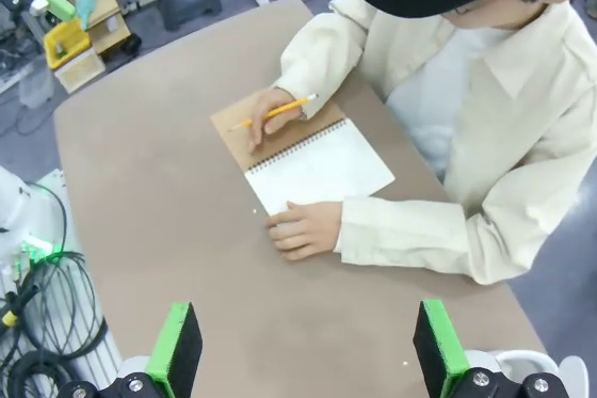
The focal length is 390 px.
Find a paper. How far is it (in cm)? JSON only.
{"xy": [335, 166], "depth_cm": 63.6}
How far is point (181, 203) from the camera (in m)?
0.596
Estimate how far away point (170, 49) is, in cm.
70.2
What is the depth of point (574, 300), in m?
1.503
